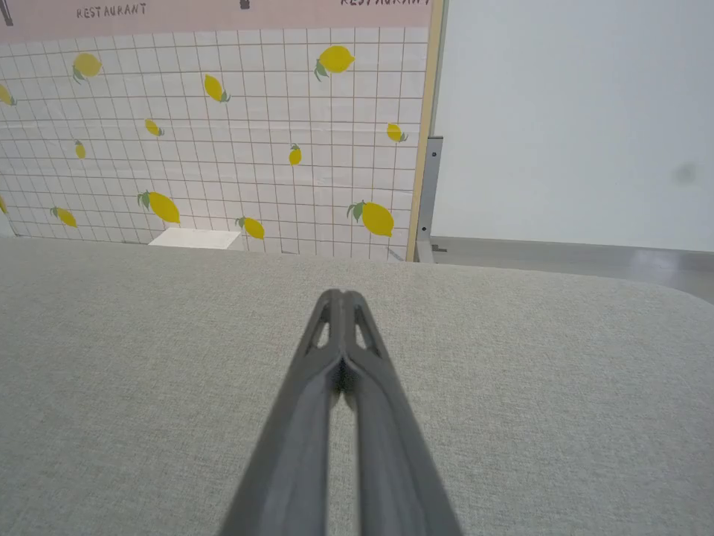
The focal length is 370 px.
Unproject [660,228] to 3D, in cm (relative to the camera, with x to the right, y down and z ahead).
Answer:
(82.7, -10.8, 104.1)

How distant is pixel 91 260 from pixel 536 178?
101.7cm

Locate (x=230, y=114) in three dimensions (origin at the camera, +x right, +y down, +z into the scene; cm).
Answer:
(-29.0, -35.6, 82.9)

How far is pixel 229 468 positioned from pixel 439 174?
0.95 metres

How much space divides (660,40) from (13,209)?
1760mm

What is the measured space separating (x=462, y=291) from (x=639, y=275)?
101.3cm

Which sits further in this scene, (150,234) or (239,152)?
(150,234)

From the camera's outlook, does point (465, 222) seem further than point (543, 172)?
Yes

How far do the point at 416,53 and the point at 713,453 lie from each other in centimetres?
74.7

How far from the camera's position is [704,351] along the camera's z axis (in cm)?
33.4

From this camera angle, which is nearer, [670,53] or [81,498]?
[81,498]

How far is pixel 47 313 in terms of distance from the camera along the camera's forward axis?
12.85 inches

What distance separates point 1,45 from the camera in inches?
30.80

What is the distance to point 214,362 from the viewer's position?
0.28m

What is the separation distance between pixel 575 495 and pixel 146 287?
39.4 centimetres

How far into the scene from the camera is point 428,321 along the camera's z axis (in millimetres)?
341

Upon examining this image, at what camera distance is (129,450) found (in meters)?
0.22

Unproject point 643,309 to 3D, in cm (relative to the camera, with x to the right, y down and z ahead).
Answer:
(28.8, 4.2, 38.5)

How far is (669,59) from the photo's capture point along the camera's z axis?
84.3 centimetres

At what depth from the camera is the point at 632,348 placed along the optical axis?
0.33 metres

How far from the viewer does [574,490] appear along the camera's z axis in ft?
0.71
